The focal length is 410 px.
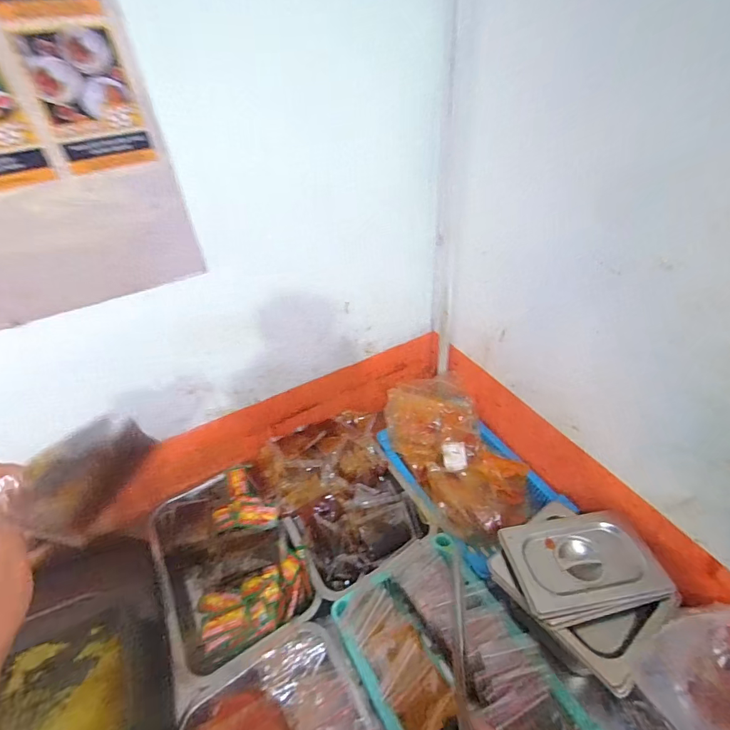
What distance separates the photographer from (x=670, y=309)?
41.8 centimetres

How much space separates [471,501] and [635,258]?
424 mm

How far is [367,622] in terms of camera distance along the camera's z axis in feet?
1.759

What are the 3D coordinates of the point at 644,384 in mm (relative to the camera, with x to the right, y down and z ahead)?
(328, 23, 477)

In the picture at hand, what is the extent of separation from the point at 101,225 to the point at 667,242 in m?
0.594

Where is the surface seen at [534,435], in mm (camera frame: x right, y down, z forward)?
(283, 118, 680)

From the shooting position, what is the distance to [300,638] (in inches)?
20.97

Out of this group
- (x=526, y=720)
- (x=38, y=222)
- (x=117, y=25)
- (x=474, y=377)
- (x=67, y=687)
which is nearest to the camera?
(x=117, y=25)

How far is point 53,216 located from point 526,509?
2.423ft

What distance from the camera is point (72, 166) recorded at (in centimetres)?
40.6

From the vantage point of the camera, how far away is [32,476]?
0.246 meters

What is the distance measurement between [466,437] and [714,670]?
1.337ft

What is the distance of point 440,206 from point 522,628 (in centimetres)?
62.1

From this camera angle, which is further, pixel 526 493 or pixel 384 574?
pixel 526 493

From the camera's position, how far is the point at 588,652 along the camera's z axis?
45.2cm

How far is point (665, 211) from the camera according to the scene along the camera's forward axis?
1.311ft

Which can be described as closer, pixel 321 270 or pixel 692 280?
pixel 692 280

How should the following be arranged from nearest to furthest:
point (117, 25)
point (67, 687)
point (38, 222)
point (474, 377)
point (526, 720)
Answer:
point (117, 25)
point (38, 222)
point (526, 720)
point (67, 687)
point (474, 377)

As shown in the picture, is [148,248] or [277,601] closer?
[148,248]

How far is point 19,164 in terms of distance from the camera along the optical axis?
38.4cm

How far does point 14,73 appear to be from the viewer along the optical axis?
0.352 metres

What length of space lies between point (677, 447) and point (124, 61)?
698mm

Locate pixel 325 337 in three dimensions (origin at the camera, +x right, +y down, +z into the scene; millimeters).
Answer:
(-68, -48, 698)
